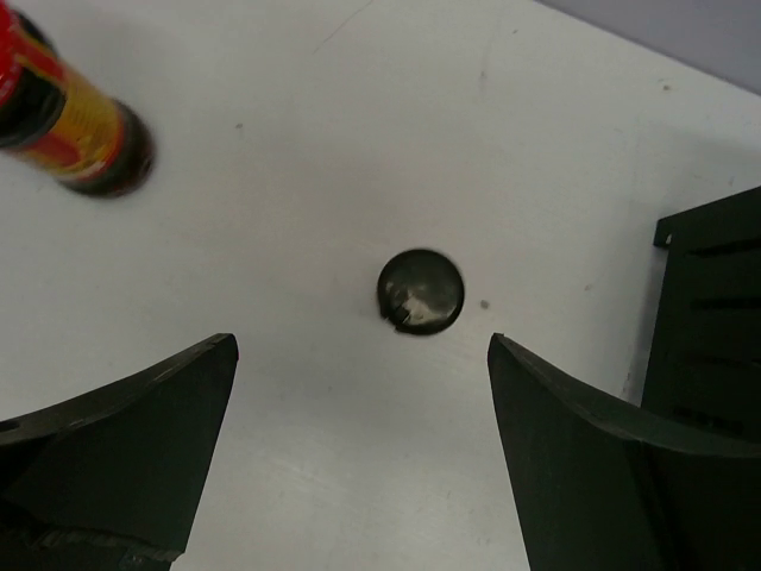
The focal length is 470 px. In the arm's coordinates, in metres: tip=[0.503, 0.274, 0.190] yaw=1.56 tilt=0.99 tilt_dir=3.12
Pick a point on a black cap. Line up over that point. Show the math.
Black cap: pixel (421, 288)
Where the gripper would land: (365, 342)
Error right in the image ≈ 0.026 m
Error up in the image ≈ 0.024 m
Image right, in the arm's axes = (cos(yaw), sin(yaw)) = (cos(1.56), sin(1.56)) = (0.011, 1.000)
Image up, in the arm's axes = (-sin(yaw), cos(yaw)) = (-1.000, 0.011)
Move = error right × image right + error up × image up = 0.026 × (0.011, 1.000) + 0.024 × (-1.000, 0.011) = (-0.024, 0.026) m
New position = tip + move = (0.503, 0.274) + (-0.024, 0.026) = (0.479, 0.300) m
Length of the move = √((-0.024)² + 0.026²) = 0.035 m
Lined up to begin with (within 0.02 m)? 0.035 ≥ 0.02, so no
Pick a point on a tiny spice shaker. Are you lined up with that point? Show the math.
Tiny spice shaker: pixel (64, 127)
Where the gripper would land: (365, 342)
Error right in the image ≈ -0.149 m
Error up in the image ≈ 0.103 m
Image right, in the arm's axes = (cos(yaw), sin(yaw)) = (cos(1.56), sin(1.56)) = (0.011, 1.000)
Image up, in the arm's axes = (-sin(yaw), cos(yaw)) = (-1.000, 0.011)
Move = error right × image right + error up × image up = -0.149 × (0.011, 1.000) + 0.103 × (-1.000, 0.011) = (-0.105, -0.148) m
New position = tip + move = (0.503, 0.274) + (-0.105, -0.148) = (0.398, 0.126) m
Length of the move = √((-0.105)² + (-0.148)²) = 0.181 m
Lined up (within 0.02 m)? 0.181 ≥ 0.02, so no
